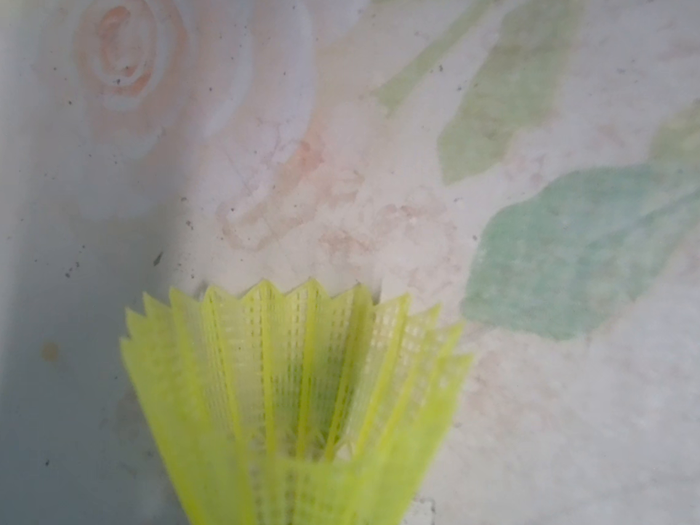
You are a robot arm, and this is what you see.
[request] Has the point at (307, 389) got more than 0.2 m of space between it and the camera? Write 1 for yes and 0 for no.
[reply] 0
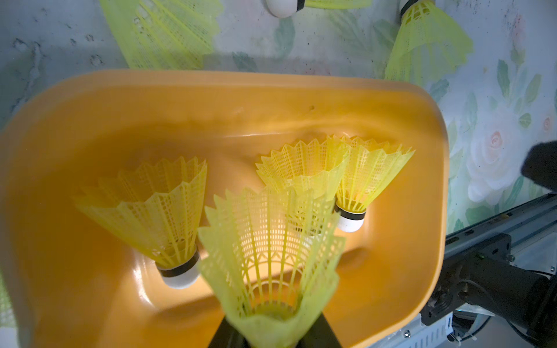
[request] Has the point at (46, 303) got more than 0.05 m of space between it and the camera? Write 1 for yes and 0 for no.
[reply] 1
